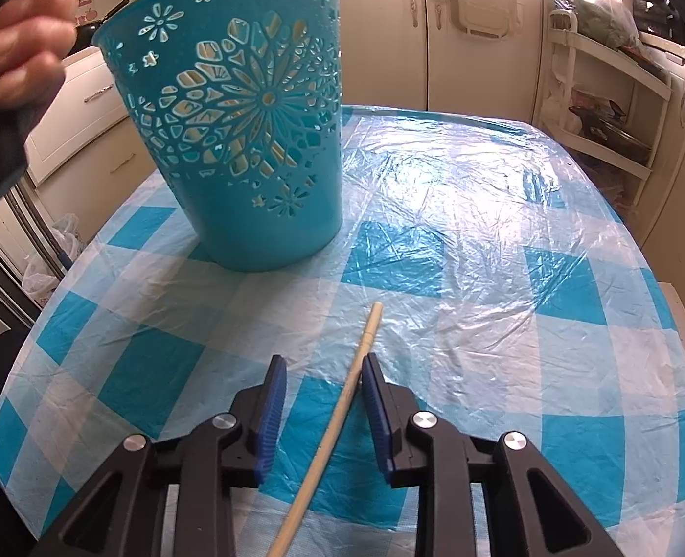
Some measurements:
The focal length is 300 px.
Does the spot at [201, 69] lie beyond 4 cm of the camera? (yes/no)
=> Yes
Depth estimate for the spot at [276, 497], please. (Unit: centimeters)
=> About 9.1 cm.
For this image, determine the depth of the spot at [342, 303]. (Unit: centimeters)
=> It's about 15.5 cm away.
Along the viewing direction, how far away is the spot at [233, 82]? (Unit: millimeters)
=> Depth: 88 mm.
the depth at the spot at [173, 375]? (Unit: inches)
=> It's 5.1 in away.
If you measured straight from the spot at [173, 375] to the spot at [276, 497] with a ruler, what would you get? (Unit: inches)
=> Somewhere around 3.1 in.
